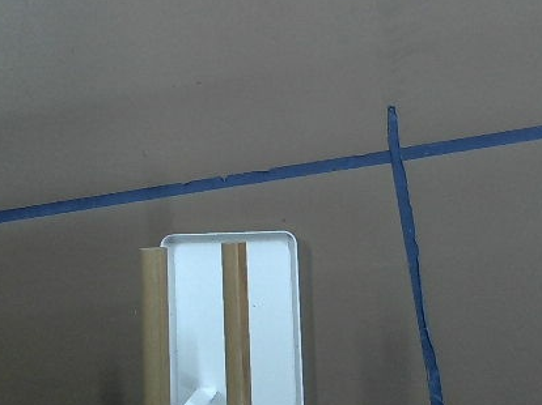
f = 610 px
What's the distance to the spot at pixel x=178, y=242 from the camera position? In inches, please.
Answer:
18.9 inches
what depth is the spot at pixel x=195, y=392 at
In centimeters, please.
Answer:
46.9 centimeters
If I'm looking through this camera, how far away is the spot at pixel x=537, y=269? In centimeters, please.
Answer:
44.7 centimeters
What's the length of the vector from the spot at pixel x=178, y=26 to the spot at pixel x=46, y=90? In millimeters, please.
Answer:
122 millimeters
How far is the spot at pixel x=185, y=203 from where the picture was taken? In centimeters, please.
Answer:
48.3 centimeters
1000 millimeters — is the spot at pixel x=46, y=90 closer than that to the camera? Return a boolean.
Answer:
true
